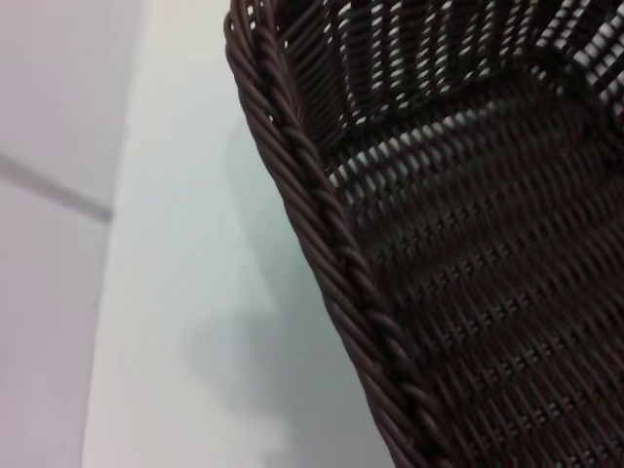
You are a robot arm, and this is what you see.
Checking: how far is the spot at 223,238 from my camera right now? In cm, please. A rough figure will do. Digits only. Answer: 41
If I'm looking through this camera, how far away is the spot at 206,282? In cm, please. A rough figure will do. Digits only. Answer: 40
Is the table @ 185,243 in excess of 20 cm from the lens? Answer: yes
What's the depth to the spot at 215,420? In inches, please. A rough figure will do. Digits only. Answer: 15
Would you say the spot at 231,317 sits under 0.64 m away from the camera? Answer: yes
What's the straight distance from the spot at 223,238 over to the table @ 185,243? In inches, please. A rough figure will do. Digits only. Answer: 1
